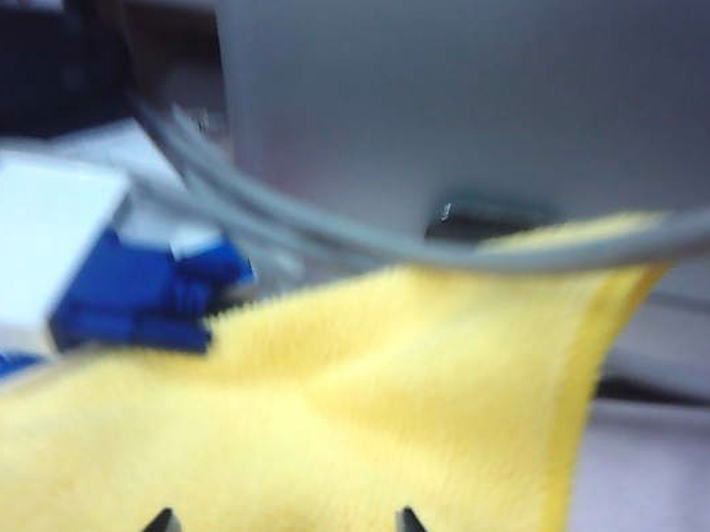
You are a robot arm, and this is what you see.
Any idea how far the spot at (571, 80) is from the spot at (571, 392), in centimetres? approximately 8.9 cm
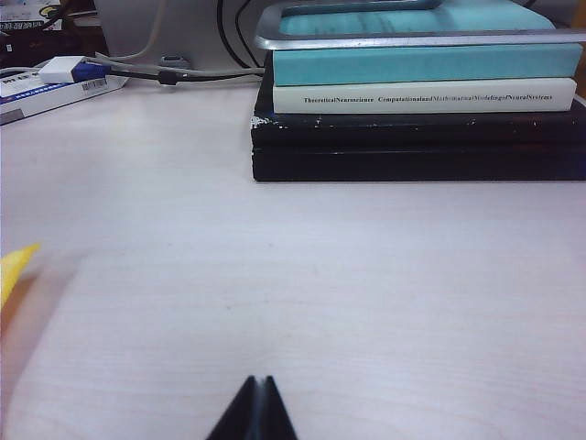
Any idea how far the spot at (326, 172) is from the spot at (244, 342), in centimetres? approximately 17.6 cm
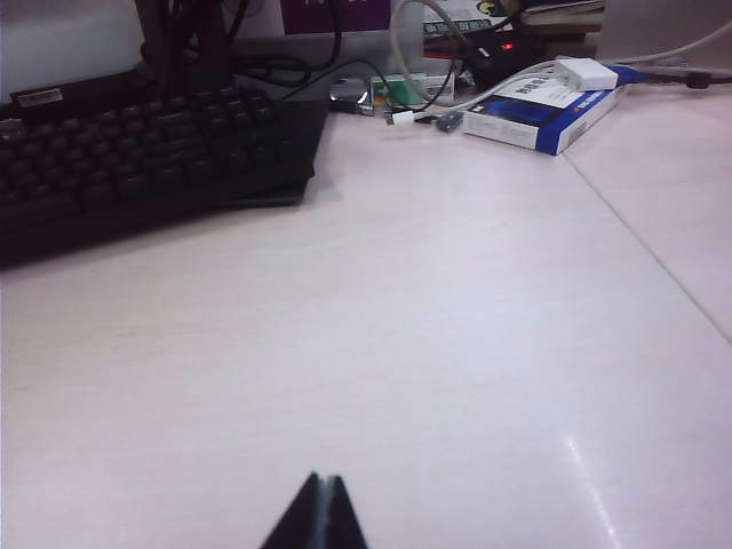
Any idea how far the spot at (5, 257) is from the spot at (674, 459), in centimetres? approximately 40.8 cm
